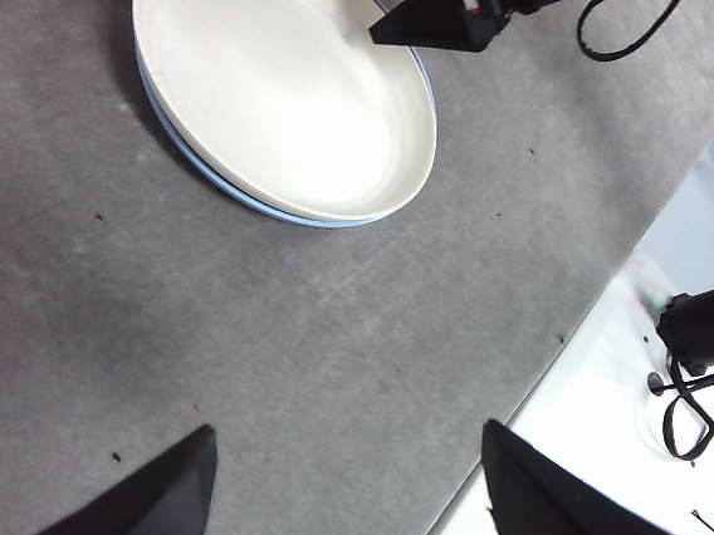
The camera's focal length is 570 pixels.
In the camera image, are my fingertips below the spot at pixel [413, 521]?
No.
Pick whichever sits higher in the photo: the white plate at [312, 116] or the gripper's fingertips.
The white plate at [312, 116] is higher in the photo.
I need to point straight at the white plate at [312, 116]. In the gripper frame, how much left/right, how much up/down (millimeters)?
You'd move 27 mm left and 54 mm up.
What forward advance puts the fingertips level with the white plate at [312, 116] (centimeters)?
Approximately 29.3 cm.
